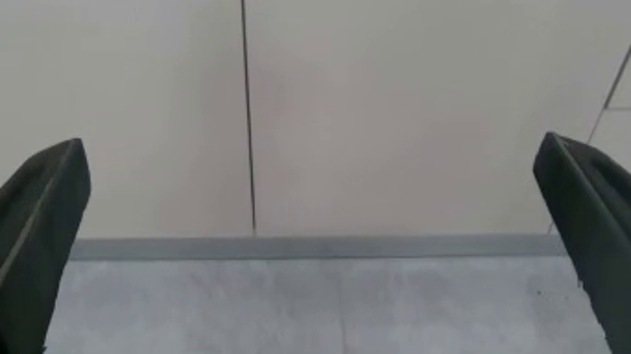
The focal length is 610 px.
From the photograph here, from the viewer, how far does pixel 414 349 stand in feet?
2.864

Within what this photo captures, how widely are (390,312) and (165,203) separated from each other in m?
0.374

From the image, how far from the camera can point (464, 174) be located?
80.6 cm

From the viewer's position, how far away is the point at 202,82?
0.673m

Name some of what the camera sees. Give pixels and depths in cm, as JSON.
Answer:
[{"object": "grey tiled floor", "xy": [292, 343], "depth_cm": 87.6}]

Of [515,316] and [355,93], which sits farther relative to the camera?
[515,316]

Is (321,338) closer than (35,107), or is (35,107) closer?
(35,107)

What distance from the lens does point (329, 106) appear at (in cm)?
71.0

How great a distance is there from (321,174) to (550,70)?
0.297 m

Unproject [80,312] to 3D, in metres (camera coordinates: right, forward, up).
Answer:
(-0.362, 0.896, -0.208)

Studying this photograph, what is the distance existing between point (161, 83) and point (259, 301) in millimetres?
400

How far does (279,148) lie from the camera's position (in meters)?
0.754

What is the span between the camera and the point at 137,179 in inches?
30.48

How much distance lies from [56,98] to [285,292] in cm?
45.3

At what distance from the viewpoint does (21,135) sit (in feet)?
2.310

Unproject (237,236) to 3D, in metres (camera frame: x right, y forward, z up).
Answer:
(-0.115, 0.873, -0.087)

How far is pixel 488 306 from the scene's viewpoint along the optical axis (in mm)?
921

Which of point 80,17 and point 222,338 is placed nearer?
point 80,17
